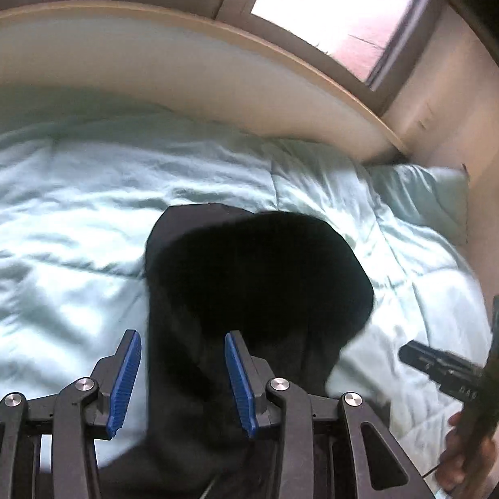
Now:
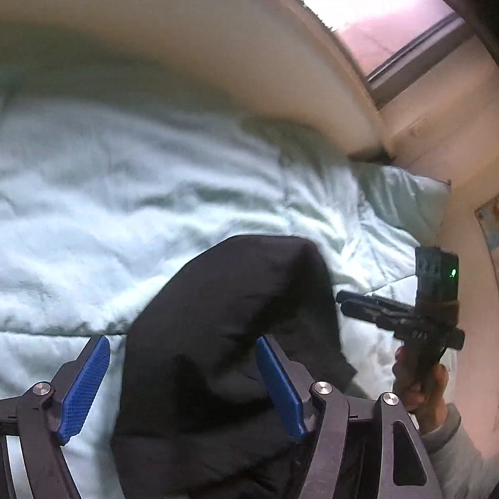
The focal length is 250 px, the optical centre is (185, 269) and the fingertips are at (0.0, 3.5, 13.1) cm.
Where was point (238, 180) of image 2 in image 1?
[224, 187]
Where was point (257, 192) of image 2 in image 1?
[245, 195]
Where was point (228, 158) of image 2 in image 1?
[216, 171]
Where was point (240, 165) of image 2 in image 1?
[227, 176]
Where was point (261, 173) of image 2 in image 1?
[250, 180]
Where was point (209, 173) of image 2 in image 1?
[197, 182]
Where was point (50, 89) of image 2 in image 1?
[84, 135]
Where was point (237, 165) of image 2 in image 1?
[224, 175]
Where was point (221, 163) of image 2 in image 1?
[209, 175]
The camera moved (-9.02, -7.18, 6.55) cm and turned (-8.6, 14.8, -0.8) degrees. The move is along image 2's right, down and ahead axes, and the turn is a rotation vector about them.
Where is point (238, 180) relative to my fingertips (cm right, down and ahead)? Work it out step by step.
Match in image 1: (224, 187)
Lens distortion: small
With the camera's turn undone = (224, 187) rotated by (8.6, -14.8, 0.8) degrees = (161, 144)
Disparity in x = 161 - 238 = -77 px
Pixels from centre = 161 - 185 = -24 px
Depth = (focal length * move right - pixels from centre * move ahead) / disparity = (250 * (-9.02) - (-24) * 6.55) / (-77) = (-2255 - (-157.2)) / (-77) = -2097.8 / (-77) = 27.2 cm
Right of the camera ~ 6.1 cm
Down from the camera ~ -10.3 cm
Offset = (right, down, depth) - fingertips = (6.1, -10.3, 27.2) - (0.0, 3.5, 13.1) = (6.1, -13.8, 14.1) cm
Would closing now pinch that exact spot? no
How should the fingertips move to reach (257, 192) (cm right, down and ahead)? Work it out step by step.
Match in image 1: (245, 195)
Lens distortion: small
With the camera's turn undone = (245, 195) rotated by (8.6, -14.8, 0.8) degrees = (182, 155)
Disparity in x = 182 - 257 = -75 px
Pixels from centre = 182 - 185 = -3 px
Depth = (focal length * move right - pixels from centre * move ahead) / disparity = (250 * (-9.02) - (-3) * 6.55) / (-75) = (-2255 - (-19.65)) / (-75) = -2235.35 / (-75) = 29.8 cm
Right of the camera ~ 9.2 cm
Down from the camera ~ -9.8 cm
Offset = (right, down, depth) - fingertips = (9.2, -9.8, 29.8) - (0.0, 3.5, 13.1) = (9.2, -13.3, 16.7) cm
Would closing now pinch that exact spot? no
